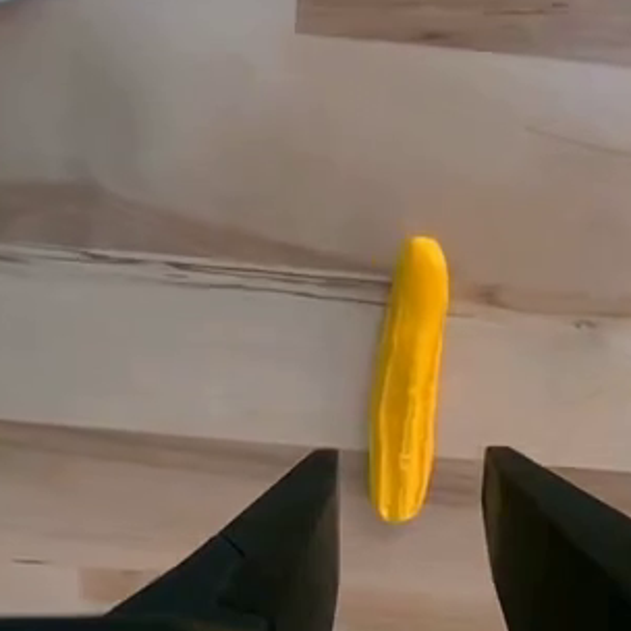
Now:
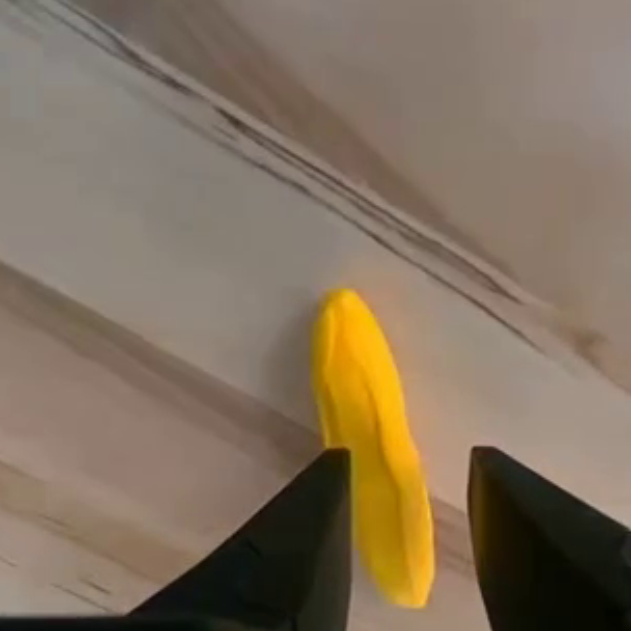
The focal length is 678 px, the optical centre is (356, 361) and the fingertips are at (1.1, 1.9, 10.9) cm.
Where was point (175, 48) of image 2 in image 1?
[123, 240]
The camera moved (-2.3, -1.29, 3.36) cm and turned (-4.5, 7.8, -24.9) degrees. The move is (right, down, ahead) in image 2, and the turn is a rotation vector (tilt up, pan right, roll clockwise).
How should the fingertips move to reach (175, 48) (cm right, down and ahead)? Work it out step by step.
In image 1: (123, 240)
Lens distortion: small
With the camera's turn undone = (123, 240) rotated by (4.5, -7.8, 24.9) degrees = (102, 63)
Shift in x = 102 - 175 = -73 px
Pixels from centre = 102 - 356 = -254 px
Depth = (focal length * move right - pixels from centre * move ahead) / shift = (678 * (-2.3) - (-254) * 3.36) / (-73) = (-1559.4 - (-853.44)) / (-73) = -705.96 / (-73) = 9.7 cm
Right of the camera = (x - centre x) * depth / focal length = (175 - 356) * 9.7 / 678 = -2.6 cm
Down from the camera = (y - centre y) * depth / focal length = (48 - 361) * 9.7 / 678 = -4.5 cm
Offset = (right, down, depth) - fingertips = (-2.6, -4.5, 9.7) - (1.1, 1.9, 10.9) = (-3.7, -6.4, -1.2) cm
Between the fingers? no
